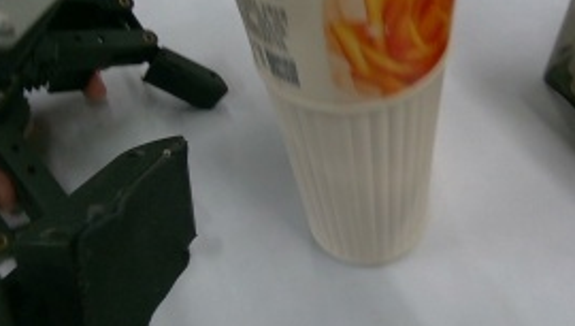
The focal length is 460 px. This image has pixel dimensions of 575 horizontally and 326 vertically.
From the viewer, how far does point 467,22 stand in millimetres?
271

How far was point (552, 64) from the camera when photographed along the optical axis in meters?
0.225

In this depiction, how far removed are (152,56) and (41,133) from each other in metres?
0.087

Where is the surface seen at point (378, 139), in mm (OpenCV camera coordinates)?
(27, -7, 135)

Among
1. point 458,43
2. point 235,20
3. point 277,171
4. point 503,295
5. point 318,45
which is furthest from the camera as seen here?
point 235,20

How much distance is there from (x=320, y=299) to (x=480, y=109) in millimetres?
128

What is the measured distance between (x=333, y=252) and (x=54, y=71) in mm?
146

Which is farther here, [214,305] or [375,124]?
[214,305]

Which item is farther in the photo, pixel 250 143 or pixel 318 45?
pixel 250 143

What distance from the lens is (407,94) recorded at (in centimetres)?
12.4

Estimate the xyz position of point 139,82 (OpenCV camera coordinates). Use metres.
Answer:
(-0.088, -0.050, 0.293)

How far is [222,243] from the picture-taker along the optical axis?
225 millimetres

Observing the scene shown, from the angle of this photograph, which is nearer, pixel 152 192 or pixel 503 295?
pixel 152 192

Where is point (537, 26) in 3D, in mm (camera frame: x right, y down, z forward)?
(152, -83, 258)

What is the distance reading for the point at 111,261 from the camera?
0.234 ft

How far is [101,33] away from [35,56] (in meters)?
0.036

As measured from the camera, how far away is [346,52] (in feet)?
0.357

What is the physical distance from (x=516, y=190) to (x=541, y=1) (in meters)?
0.142

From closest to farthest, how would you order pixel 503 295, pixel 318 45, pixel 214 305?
pixel 318 45
pixel 503 295
pixel 214 305

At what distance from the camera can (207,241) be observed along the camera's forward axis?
0.744 feet

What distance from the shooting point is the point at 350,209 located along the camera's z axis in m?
0.168

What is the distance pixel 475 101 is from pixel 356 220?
0.374 ft

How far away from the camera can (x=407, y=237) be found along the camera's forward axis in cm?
19.1
